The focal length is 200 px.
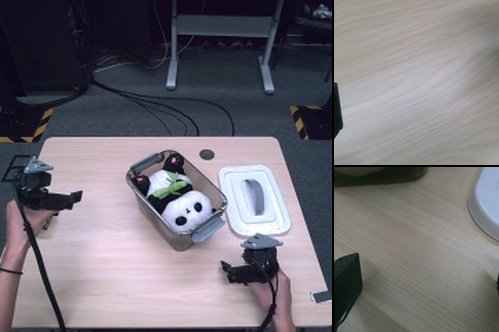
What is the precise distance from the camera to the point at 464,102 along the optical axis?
263 millimetres

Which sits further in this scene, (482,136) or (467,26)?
(467,26)

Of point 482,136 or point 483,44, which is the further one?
point 483,44

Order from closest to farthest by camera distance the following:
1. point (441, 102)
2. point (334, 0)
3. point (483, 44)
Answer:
point (441, 102), point (483, 44), point (334, 0)

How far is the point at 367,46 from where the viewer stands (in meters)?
0.310

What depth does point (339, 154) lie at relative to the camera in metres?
0.230

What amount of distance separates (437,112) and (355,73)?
0.414ft

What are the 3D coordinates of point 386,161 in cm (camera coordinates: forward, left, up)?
(22.6, 3.4, -8.9)

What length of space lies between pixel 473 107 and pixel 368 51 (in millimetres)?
172

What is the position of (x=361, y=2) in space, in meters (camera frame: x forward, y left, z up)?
(0.364, 0.100, 0.145)

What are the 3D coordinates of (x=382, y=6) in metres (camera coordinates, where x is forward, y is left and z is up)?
(0.359, 0.060, 0.137)

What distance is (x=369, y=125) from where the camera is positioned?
24.7 cm

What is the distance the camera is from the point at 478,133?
24.3 centimetres

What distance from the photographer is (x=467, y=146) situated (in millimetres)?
234

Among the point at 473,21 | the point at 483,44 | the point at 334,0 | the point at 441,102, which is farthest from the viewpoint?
the point at 334,0

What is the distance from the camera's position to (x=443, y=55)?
0.993 ft

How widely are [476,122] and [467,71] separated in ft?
0.249

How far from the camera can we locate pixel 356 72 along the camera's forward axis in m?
0.286

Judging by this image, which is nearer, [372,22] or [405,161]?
[405,161]

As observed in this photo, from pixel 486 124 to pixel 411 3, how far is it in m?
0.247

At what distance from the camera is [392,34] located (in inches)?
12.72

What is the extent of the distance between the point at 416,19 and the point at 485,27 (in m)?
0.118

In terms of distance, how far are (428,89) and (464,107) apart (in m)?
0.053
